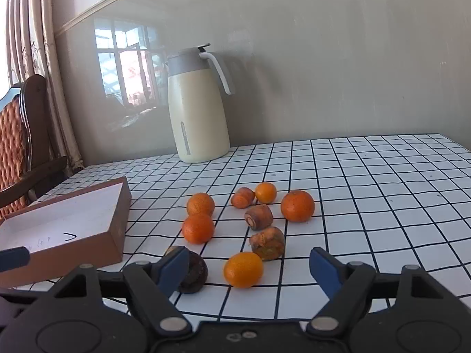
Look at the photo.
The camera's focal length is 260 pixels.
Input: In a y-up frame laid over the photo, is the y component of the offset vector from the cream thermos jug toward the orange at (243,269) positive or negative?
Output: negative
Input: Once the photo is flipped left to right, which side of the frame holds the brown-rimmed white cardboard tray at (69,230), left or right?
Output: right
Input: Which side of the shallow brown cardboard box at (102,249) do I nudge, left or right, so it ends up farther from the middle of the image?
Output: right
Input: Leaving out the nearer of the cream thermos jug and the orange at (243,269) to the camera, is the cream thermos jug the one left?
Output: yes
